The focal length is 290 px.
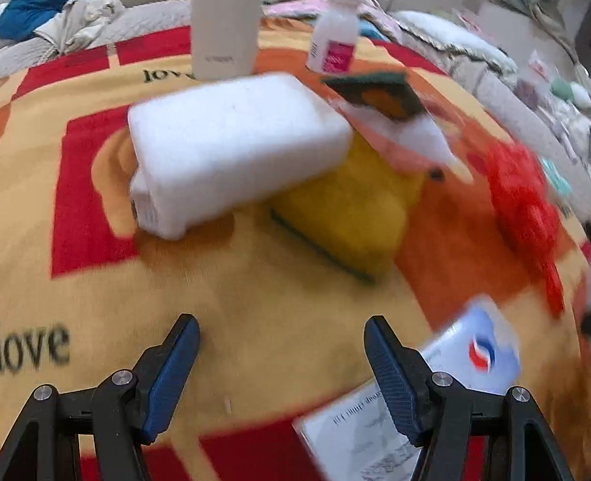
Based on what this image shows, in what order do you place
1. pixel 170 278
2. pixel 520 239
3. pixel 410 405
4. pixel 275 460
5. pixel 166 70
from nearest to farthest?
pixel 410 405
pixel 275 460
pixel 170 278
pixel 520 239
pixel 166 70

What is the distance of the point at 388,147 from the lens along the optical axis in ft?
0.51

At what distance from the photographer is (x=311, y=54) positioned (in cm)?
27.3

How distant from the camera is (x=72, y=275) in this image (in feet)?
0.38

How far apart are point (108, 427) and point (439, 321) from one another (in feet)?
0.50

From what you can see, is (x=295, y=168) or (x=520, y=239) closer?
(x=295, y=168)

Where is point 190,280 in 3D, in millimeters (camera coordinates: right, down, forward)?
(-49, 19, 130)

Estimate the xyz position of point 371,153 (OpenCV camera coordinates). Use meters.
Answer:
(0.044, -0.050, 0.160)

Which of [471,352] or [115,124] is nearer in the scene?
[471,352]

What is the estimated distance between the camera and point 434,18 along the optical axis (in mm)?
1151

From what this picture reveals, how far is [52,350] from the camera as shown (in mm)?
94

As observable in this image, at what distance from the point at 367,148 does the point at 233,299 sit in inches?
4.38

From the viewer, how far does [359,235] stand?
13.2 centimetres

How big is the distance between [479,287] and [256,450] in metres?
0.16

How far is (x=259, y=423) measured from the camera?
101mm

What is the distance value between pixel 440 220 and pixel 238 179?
0.14 meters

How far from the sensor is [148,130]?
3.78 inches
